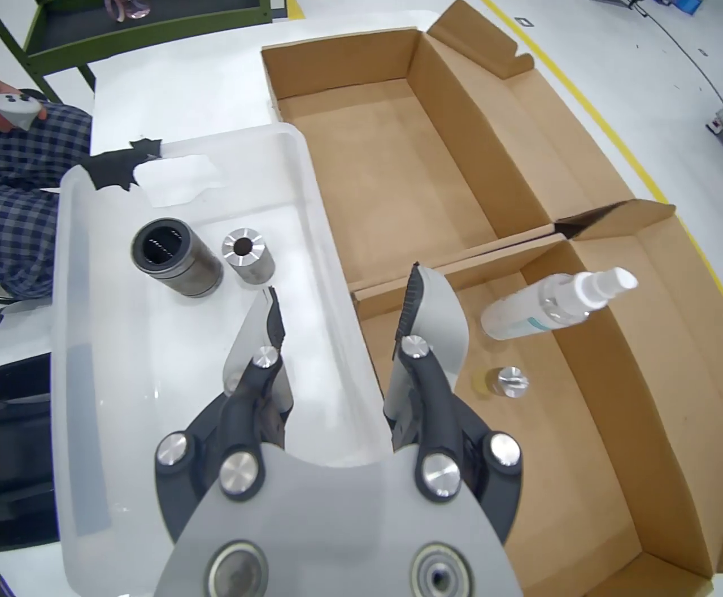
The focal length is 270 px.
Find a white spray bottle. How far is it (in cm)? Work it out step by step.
Pixel: (551, 308)
Opposite edges: (552, 274), (564, 327)
Span in the image = sqrt((564 - 552)^2 + (327 - 274)^2) = 54 px
Actual span ≈ 4.0 cm
Distance from the camera = focal length * actual span / span in the image = 270 * 4.0 / 54 = 20.0 cm
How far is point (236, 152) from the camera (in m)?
0.234
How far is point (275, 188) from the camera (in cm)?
28.8
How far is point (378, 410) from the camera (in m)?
0.160
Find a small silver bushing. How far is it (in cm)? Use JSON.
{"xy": [246, 253], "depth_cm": 25.4}
